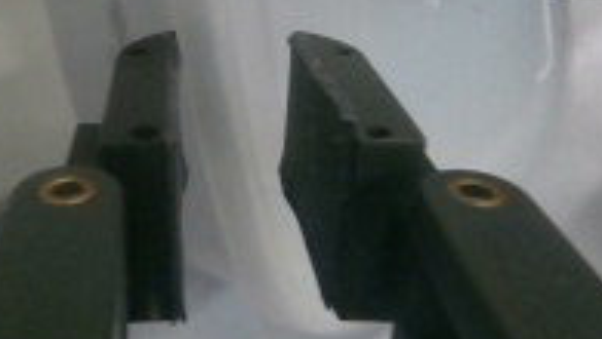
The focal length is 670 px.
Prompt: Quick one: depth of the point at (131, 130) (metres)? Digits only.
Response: 0.08

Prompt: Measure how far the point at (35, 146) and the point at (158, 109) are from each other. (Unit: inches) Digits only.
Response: 3

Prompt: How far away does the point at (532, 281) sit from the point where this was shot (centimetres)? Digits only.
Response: 7

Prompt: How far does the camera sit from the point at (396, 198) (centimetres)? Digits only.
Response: 8

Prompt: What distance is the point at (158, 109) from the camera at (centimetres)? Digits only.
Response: 9

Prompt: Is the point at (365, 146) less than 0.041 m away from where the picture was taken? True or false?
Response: false

